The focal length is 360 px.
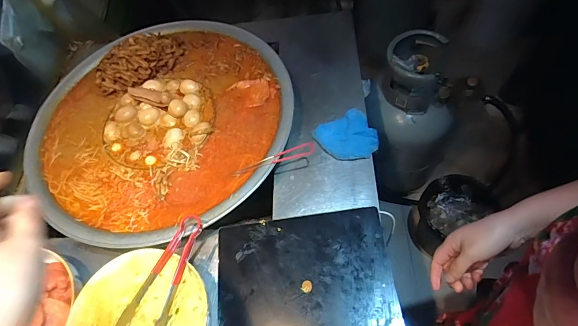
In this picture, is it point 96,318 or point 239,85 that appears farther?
point 239,85

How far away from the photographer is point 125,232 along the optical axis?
679 mm

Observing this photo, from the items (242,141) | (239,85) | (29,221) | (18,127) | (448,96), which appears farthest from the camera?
(18,127)

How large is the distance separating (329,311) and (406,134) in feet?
2.378

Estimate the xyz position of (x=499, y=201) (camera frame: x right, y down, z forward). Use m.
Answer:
(0.753, 0.137, 1.249)

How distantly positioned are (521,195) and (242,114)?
1112 mm

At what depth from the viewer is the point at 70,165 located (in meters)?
0.782

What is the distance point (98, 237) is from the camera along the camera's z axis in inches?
26.47

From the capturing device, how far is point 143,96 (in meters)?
0.811

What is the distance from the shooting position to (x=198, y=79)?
85.3 cm

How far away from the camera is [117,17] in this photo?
1.798 metres

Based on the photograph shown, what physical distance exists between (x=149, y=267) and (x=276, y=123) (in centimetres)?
36.3

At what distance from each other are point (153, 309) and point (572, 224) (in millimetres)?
584

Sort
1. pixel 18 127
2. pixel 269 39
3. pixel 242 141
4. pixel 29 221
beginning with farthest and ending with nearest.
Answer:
pixel 18 127 → pixel 269 39 → pixel 242 141 → pixel 29 221

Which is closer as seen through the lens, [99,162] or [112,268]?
[112,268]

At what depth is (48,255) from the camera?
665 mm

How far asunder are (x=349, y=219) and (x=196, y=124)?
0.386 metres

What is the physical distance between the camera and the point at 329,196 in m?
0.695

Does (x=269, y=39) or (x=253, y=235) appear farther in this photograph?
(x=269, y=39)

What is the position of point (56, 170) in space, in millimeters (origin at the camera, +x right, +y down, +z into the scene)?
(-493, 17, 780)

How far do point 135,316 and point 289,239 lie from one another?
280 mm

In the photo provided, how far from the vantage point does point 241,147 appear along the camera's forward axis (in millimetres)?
735

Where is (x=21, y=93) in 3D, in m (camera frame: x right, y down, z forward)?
(-1.287, -0.335, 1.781)
